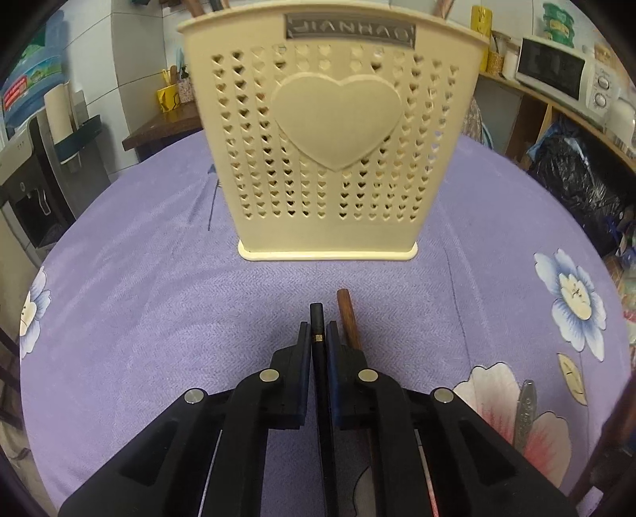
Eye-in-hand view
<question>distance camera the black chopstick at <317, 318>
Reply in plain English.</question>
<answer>Somewhere near 13.3 cm.</answer>
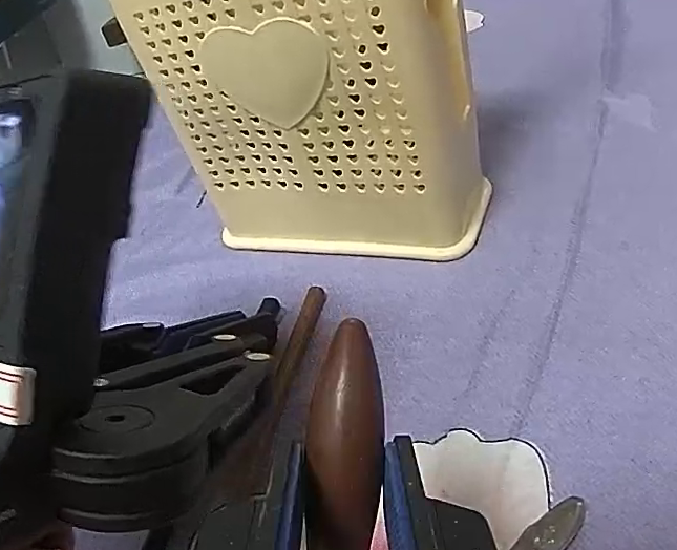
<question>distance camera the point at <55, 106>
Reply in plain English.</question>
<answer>Somewhere near 12.0 cm.</answer>
